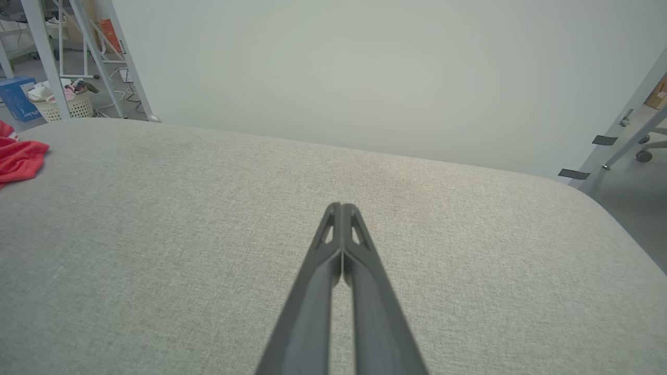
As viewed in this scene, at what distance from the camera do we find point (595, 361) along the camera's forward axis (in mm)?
198

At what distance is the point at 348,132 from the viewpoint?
0.664 metres

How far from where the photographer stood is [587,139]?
53.7cm

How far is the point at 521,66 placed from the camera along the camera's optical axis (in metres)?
0.488

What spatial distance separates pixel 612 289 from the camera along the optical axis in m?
0.256

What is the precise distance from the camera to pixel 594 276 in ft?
0.878

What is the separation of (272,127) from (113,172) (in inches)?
16.36

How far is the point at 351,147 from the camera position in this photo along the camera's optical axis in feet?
2.248

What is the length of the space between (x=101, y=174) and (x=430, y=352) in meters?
0.444

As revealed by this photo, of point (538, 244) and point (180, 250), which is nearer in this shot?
point (180, 250)

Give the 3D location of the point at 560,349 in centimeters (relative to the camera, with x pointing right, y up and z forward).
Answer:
(19.2, -13.8, 20.4)

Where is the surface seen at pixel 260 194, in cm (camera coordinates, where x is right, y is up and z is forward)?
(-9.1, -1.1, 32.7)

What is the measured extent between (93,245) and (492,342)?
1.268 ft

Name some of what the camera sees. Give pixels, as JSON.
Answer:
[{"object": "garment", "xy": [18, 158]}]

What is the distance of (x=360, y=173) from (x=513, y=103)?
400mm

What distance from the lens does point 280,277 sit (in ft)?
0.781

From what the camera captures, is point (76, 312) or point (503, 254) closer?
point (76, 312)

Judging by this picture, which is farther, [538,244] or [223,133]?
[223,133]
